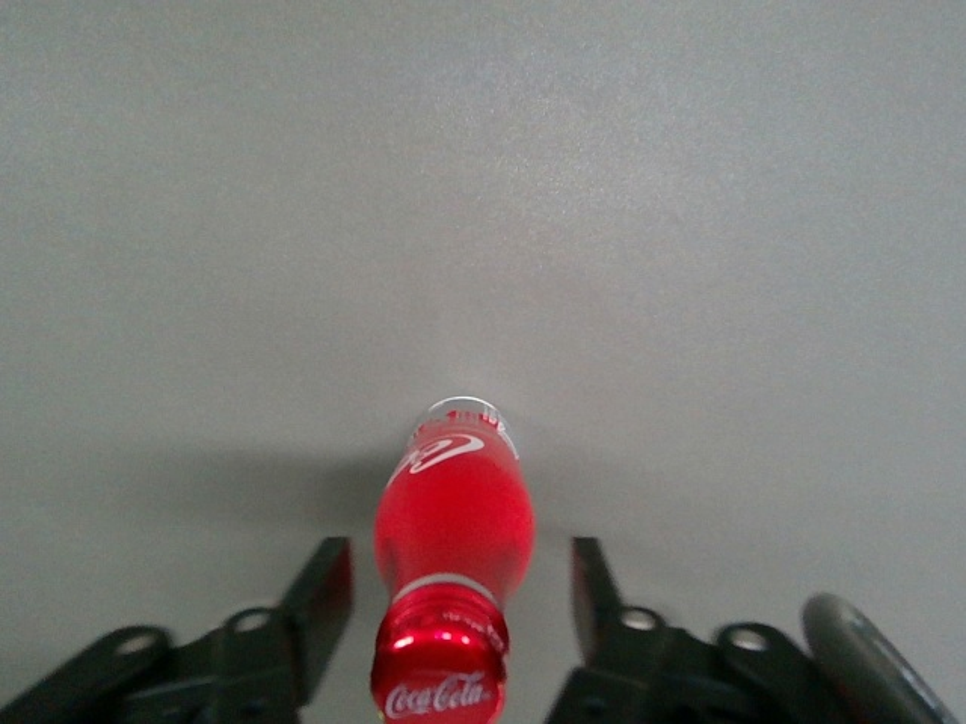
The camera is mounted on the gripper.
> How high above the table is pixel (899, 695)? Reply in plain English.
Its height is 8.0 in.
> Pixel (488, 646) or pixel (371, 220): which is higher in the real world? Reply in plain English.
It's pixel (488, 646).
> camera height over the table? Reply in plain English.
The camera is at 11.1 in.
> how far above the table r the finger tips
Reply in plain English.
The tips are 5.3 in up.
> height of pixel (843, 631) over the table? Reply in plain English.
Its height is 7.4 in.
